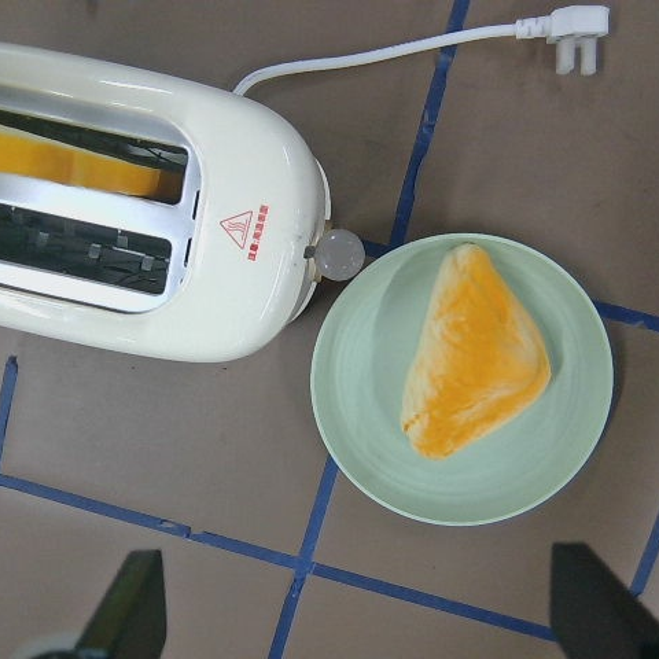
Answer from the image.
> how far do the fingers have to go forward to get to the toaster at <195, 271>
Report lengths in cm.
13.8
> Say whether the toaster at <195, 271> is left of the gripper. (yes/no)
yes
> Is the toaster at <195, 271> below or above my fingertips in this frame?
above
